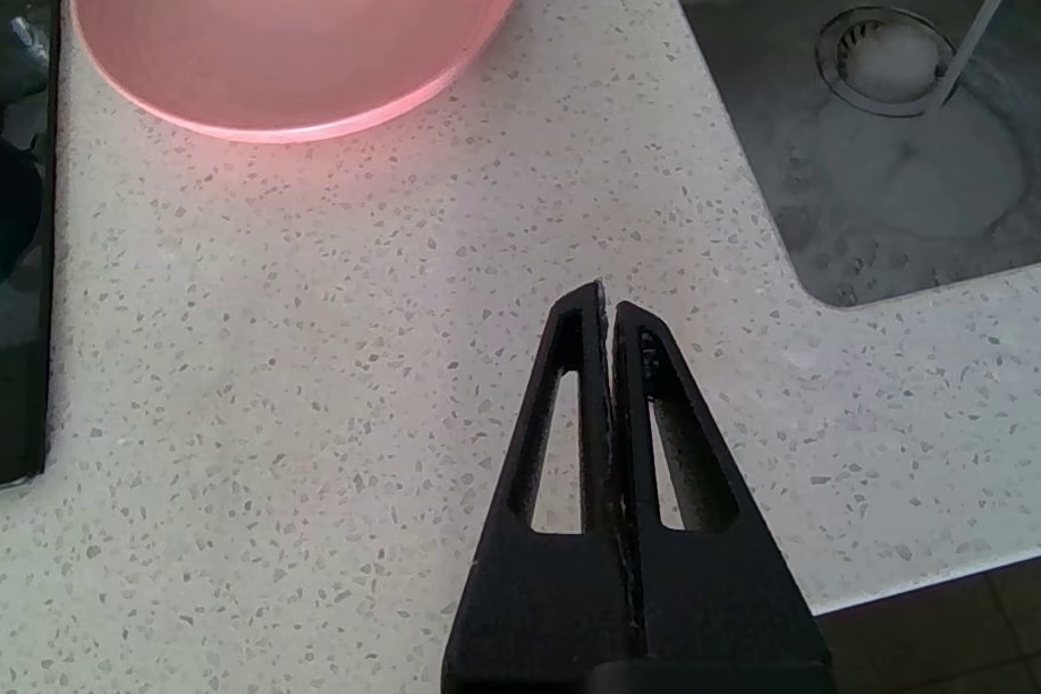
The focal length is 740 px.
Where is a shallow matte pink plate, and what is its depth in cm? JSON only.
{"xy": [290, 18], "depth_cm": 34.6}
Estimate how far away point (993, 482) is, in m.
0.253
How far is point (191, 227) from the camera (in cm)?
29.9
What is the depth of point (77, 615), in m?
0.246
